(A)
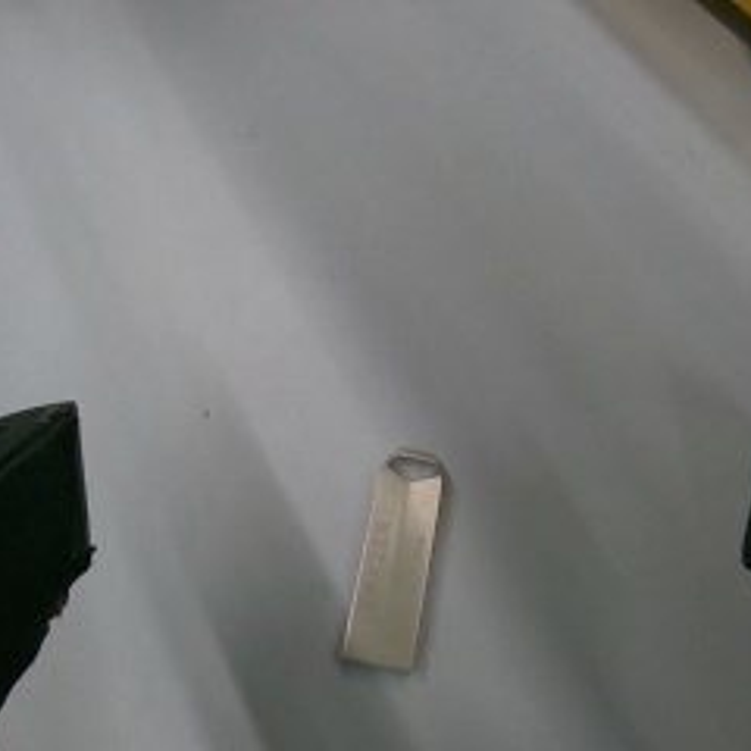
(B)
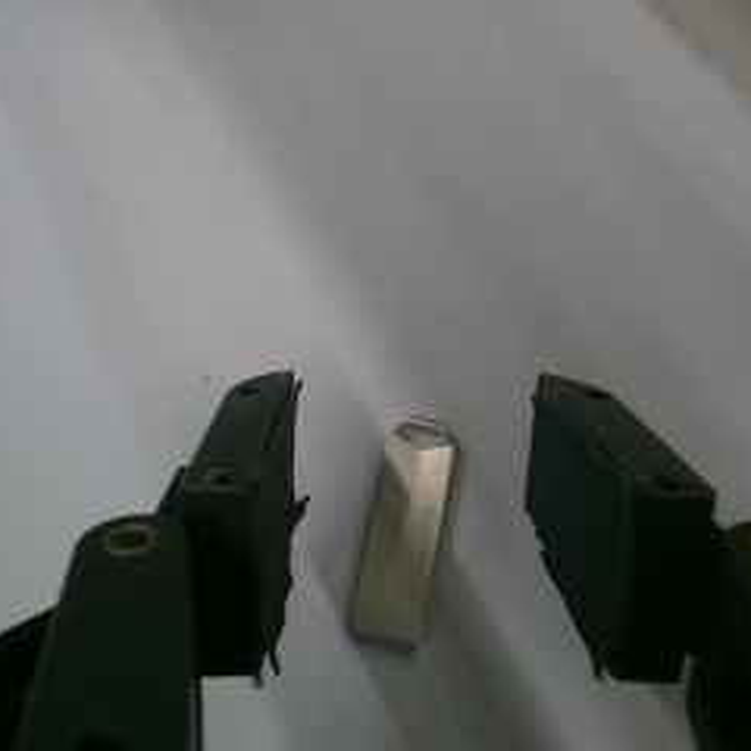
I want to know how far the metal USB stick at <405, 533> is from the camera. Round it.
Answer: The metal USB stick at <405, 533> sits about 0.12 meters away.
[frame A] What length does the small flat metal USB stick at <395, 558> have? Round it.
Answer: It's 0.04 meters long.
